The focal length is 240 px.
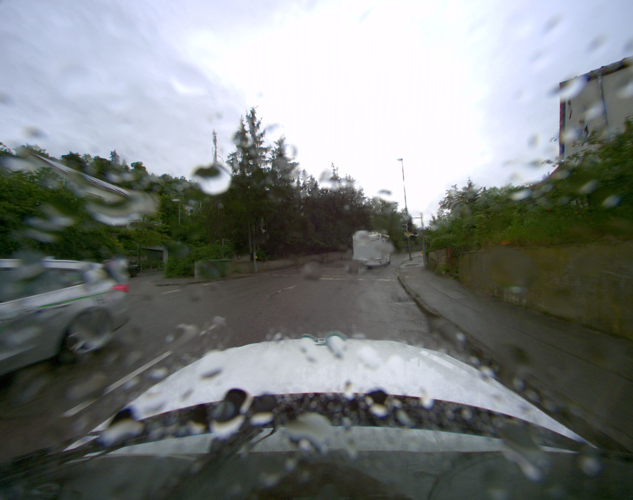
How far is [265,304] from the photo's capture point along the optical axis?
6.99 metres

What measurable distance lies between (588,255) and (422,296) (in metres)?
3.61

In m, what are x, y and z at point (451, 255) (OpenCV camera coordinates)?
(5.79, 0.30, 10.46)

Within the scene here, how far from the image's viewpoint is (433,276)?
11.0 metres

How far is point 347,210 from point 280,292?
83.4ft

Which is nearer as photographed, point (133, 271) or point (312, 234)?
point (133, 271)

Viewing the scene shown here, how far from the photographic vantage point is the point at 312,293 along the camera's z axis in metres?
8.48

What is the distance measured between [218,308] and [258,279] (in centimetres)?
648

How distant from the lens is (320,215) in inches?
1130

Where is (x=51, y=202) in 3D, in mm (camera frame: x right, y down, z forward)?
(-23118, -3934, 20335)

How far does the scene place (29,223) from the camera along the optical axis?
16.5 m

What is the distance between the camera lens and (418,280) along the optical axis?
10.1 metres

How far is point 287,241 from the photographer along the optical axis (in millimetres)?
21803

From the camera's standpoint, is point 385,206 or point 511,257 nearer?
point 511,257

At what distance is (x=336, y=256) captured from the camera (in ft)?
108

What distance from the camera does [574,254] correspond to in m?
4.20

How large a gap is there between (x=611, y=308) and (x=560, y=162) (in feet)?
9.43

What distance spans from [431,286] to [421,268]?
6.76m

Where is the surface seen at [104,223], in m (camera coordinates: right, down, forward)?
(-22.03, -2.51, 24.15)

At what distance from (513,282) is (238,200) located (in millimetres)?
18135

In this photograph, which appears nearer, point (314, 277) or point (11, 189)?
point (314, 277)

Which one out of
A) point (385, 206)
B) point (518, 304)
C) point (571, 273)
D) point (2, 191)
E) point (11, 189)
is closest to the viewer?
point (571, 273)

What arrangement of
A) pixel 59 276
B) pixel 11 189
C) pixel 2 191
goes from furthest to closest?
pixel 11 189 > pixel 2 191 > pixel 59 276
